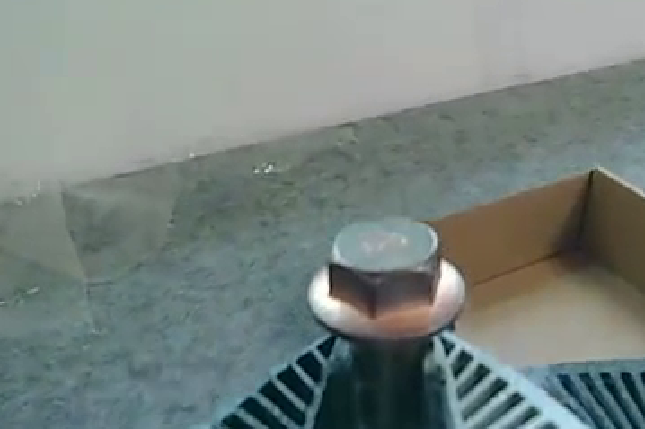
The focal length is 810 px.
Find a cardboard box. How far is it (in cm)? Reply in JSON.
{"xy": [583, 270], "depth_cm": 43.6}
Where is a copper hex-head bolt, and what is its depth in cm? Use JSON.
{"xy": [387, 288], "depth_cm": 11.4}
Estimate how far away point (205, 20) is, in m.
0.493
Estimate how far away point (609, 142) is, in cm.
57.8
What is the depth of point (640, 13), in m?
0.697
